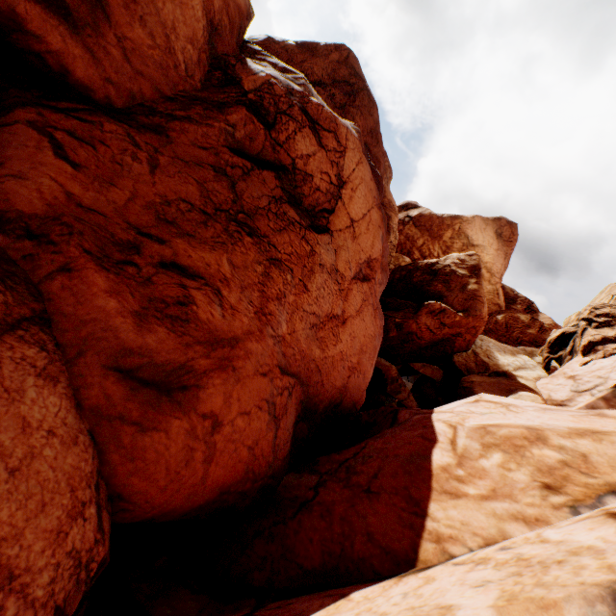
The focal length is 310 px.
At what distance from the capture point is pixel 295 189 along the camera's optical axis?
11898mm

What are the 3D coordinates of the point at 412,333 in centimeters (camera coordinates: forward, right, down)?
(2827, 958, 234)

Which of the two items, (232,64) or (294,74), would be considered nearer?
(232,64)

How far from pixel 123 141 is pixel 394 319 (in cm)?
2433

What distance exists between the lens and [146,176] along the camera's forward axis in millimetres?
7574

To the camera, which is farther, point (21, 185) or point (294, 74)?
point (294, 74)

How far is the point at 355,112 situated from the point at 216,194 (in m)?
26.5

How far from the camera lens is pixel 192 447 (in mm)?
5539

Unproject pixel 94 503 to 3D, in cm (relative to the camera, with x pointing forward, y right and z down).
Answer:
(448, -310, 285)

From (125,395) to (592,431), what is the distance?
966cm

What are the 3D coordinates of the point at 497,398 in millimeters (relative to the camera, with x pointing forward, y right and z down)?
(10055, 6174, 2969)

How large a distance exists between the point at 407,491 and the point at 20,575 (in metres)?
6.53

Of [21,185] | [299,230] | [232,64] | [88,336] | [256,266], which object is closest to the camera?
[88,336]

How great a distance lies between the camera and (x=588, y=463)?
6.30 metres

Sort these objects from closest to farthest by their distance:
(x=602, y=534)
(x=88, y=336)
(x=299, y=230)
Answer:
(x=602, y=534)
(x=88, y=336)
(x=299, y=230)

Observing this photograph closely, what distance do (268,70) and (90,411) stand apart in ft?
46.6

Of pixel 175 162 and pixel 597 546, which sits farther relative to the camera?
pixel 175 162

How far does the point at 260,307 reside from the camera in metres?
8.00

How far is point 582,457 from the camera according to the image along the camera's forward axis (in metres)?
6.43

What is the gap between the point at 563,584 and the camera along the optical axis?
9.32 ft

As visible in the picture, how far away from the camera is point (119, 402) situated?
486 centimetres

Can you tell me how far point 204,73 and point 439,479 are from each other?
47.8 ft

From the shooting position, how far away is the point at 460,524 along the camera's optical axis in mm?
5945
